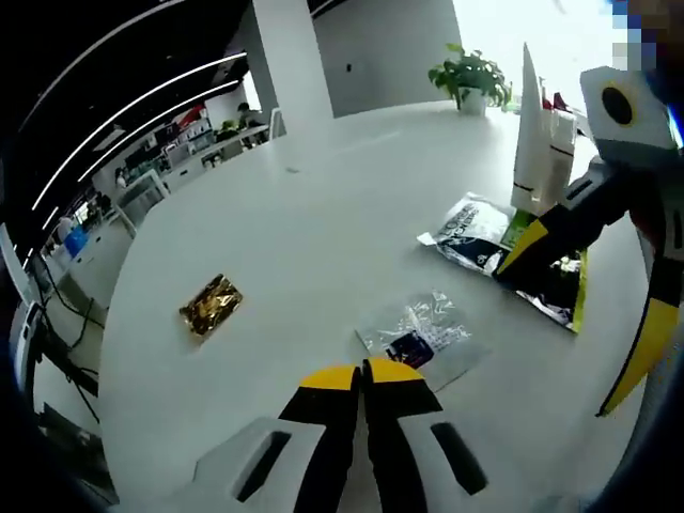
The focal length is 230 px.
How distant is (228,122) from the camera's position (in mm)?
4012

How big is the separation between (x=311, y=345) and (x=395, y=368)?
67mm

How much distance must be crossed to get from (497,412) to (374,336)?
9.2 cm

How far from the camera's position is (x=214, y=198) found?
16.49 inches

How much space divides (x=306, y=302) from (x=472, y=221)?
0.556 ft

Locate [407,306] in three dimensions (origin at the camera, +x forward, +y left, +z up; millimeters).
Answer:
(148, -41, -34)

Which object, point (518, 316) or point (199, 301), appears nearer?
point (518, 316)

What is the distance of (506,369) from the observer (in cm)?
9.6

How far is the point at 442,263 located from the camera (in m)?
0.169

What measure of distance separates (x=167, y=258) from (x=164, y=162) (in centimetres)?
440.6

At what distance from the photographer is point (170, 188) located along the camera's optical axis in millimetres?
1533

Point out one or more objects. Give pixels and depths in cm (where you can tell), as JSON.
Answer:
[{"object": "white table", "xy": [321, 214], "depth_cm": 26.1}, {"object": "clear packet", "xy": [422, 331]}, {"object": "upright tubes", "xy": [534, 134]}]

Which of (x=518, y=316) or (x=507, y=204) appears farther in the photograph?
(x=507, y=204)

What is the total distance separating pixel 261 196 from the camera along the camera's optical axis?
0.350m

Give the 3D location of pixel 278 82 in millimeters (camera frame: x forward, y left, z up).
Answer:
(1944, 787, 1982)

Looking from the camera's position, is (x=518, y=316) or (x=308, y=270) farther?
(x=308, y=270)

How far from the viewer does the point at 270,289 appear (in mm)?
185

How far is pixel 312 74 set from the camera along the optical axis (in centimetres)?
210.5
